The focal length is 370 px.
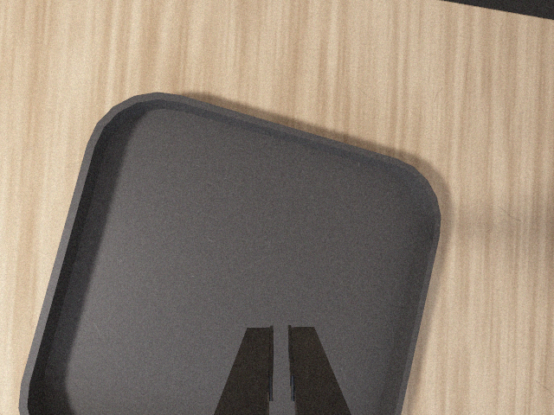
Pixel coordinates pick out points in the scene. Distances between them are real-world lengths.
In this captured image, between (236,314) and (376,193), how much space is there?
122 millimetres

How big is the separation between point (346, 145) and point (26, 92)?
0.193 metres

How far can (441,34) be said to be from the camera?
26.6 cm

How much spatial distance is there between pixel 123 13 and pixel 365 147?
0.176 metres

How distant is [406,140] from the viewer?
0.260 metres

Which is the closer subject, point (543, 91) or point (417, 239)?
point (417, 239)

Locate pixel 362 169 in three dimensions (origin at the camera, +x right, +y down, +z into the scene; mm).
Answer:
(58, -26, 251)

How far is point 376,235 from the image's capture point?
25.2 centimetres

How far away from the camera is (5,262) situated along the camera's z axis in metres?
0.214

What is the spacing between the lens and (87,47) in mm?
224

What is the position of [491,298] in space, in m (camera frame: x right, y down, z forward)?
(0.156, 0.067, 0.270)

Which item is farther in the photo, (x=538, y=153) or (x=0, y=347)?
(x=538, y=153)

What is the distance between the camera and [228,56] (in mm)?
239

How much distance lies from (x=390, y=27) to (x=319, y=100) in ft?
0.246

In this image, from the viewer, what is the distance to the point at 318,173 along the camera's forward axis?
24.5cm

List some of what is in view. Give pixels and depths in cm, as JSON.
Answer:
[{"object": "tray", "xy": [225, 260], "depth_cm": 23.4}]

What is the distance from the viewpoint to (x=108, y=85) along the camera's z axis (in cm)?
22.6
